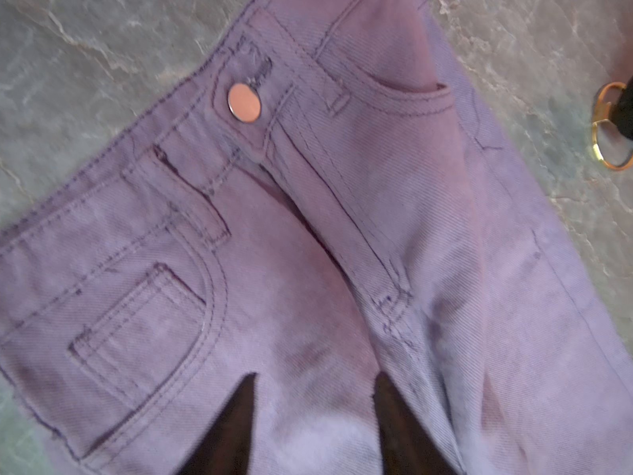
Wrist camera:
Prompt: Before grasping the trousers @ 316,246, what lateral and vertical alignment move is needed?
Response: Adjust 2 mm to the right and 10 mm up.

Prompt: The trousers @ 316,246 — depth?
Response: It's 162 mm away.

